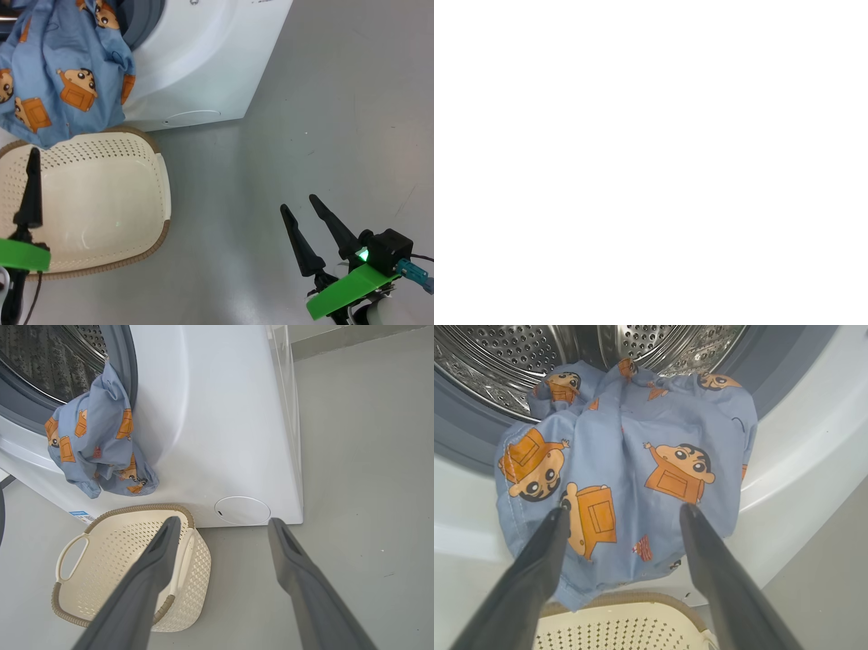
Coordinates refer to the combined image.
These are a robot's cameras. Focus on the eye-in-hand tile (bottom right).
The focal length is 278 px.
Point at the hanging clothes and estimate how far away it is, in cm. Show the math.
Pixel: (621, 480)
Edges: (496, 463), (738, 510)
Size in the image = √((738 − 496)² + (510 − 463)²) = 247 px
Actual size ≈ 16.6 cm
Distance = focal length × actual size ÷ size in the image = 278 × 16.6 ÷ 247 = 18.7 cm
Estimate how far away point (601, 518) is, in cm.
18.5
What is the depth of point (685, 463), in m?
0.20
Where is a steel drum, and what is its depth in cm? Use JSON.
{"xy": [541, 327], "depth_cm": 49.2}
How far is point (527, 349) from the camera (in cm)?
51.7
